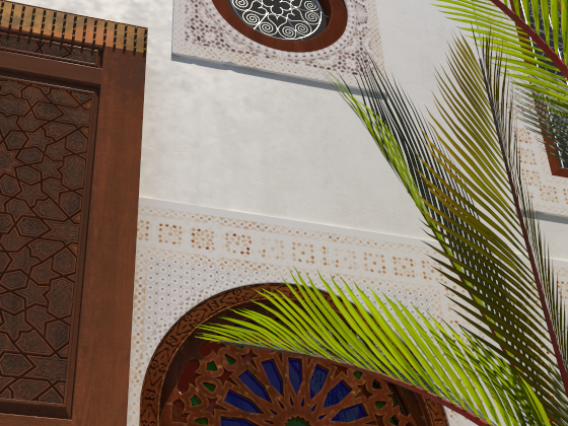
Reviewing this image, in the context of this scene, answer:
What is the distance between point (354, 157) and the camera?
219 centimetres

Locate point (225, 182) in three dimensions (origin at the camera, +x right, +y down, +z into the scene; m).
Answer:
(-0.13, -0.07, 2.02)

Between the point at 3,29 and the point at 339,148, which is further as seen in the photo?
the point at 339,148

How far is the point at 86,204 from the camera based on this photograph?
179cm

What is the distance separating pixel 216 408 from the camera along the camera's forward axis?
173 centimetres

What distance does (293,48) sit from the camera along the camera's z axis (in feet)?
7.69

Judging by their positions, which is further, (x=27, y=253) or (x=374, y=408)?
(x=374, y=408)

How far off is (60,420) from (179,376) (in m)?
0.29

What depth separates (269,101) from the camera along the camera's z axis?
2.21 m

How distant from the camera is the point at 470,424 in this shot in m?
1.85

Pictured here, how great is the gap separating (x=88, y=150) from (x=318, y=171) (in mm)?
560

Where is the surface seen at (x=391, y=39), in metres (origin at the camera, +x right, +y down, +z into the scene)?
(0.29, -0.47, 2.48)

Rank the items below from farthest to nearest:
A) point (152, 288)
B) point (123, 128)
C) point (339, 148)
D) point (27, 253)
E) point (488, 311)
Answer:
point (339, 148) → point (123, 128) → point (152, 288) → point (27, 253) → point (488, 311)

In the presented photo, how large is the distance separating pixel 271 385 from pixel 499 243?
751 mm

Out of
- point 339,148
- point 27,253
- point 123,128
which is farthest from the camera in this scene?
point 339,148

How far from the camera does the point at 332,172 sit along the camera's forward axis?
7.02 feet

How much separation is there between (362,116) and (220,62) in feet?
2.85

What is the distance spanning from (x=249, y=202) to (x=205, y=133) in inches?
8.1

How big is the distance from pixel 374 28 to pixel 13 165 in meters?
1.12

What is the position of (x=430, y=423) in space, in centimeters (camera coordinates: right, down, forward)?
(30, 43, 183)

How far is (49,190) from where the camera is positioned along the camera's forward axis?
5.84ft

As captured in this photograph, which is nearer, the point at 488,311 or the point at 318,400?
the point at 488,311

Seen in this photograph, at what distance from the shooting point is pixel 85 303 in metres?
1.66
